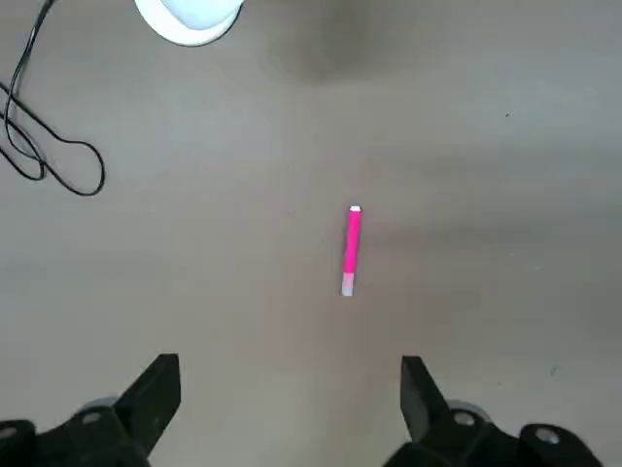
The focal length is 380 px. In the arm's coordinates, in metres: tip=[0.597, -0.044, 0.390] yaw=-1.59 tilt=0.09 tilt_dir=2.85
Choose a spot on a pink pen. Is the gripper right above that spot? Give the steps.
Pink pen: at (355, 216)
Going straight down, the gripper lands at: (318, 215)
Error right in the picture ≈ 0.051 m
Error up in the picture ≈ 0.000 m
Picture right, in the arm's axes = (cos(yaw), sin(yaw)) = (cos(-1.59), sin(-1.59)) = (-0.019, -1.000)
Picture up, in the arm's axes = (-sin(yaw), cos(yaw)) = (1.000, -0.019)
Move = error right × picture right + error up × picture up = 0.051 × (-0.019, -1.000) + 0.000 × (1.000, -0.019) = (-0.001, -0.051) m
Target = tip + move = (0.597, -0.044) + (-0.001, -0.051) = (0.596, -0.095) m
Distance to move = √((-0.001)² + (-0.051)²) = 0.051 m
Lined up (within 0.02 m)? 0.051 ≥ 0.02, so no
